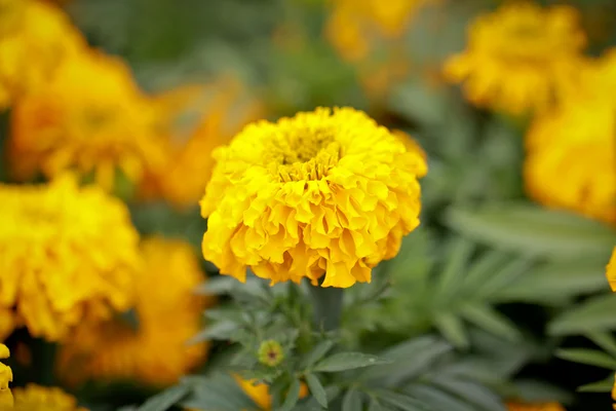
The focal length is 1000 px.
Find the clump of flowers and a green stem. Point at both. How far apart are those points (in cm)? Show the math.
Clump of flowers: at (312, 198), depth ≈ 33.9 cm
Green stem: at (326, 306), depth ≈ 37.7 cm
Difference across the image ≈ 4.1 cm
Depth difference = 37.7 - 33.9 = 3.8 cm
Straight-line distance = √(difference across the image² + depth difference²) = √(4.1² + 3.8²) = 5.6 cm
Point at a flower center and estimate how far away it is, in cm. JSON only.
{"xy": [304, 154], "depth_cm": 36.1}
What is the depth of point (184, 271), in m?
0.526
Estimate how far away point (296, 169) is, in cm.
35.1
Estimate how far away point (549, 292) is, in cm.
46.2
